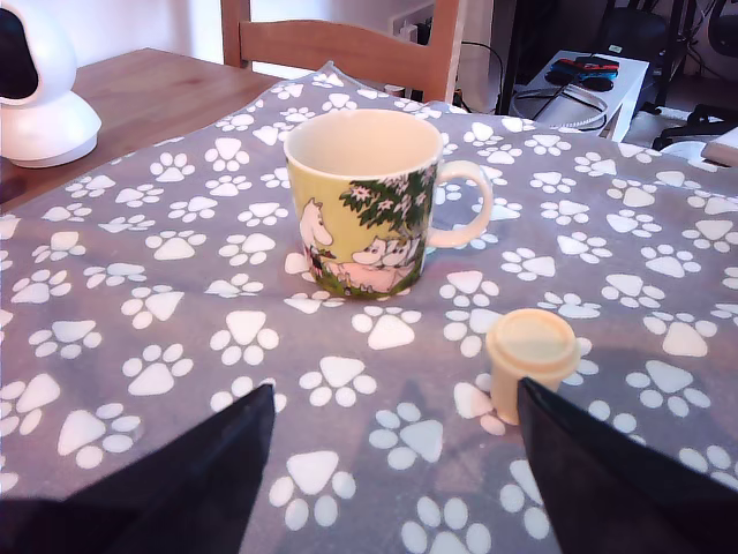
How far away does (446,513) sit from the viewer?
197 millimetres

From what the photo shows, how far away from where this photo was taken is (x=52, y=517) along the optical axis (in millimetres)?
59

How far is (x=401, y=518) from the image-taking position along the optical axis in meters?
0.195

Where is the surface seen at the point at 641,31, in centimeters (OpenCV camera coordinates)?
(109.1, -97.9, 209.7)

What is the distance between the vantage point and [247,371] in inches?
9.80

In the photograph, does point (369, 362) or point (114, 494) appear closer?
point (114, 494)

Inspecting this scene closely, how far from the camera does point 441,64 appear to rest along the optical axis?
58.8 cm

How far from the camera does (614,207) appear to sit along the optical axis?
1.180 ft

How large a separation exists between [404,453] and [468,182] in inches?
9.17

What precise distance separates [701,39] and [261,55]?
2415 mm

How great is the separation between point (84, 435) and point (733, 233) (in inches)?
14.74

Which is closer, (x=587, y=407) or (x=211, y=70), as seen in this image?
(x=587, y=407)

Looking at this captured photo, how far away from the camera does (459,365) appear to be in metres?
0.250

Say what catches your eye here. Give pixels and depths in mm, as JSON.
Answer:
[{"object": "paw-print table", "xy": [151, 289], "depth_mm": 293}, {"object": "wooden chair", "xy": [347, 46], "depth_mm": 632}, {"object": "coffee cup", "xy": [366, 202], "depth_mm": 248}]

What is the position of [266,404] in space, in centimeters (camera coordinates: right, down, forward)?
(-2.4, 3.1, 12.6)

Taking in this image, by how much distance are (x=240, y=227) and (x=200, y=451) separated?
10.39 inches

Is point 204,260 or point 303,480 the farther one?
point 204,260

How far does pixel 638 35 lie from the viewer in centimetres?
210.3
